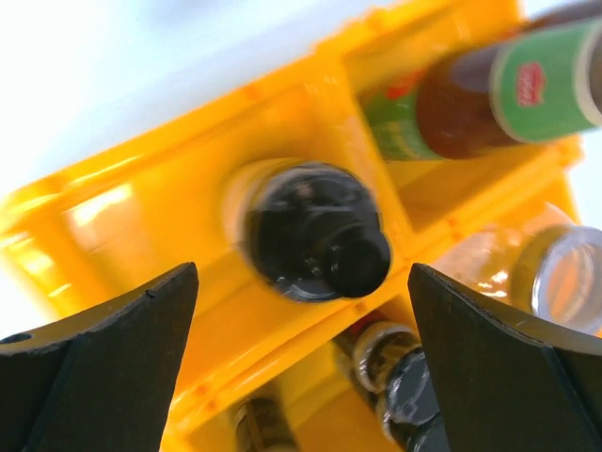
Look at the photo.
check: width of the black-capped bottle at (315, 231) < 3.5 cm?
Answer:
No.
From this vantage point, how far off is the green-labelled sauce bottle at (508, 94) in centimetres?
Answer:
13.6 cm, roughly.
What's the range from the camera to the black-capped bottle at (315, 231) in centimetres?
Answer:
12.2 cm or so.
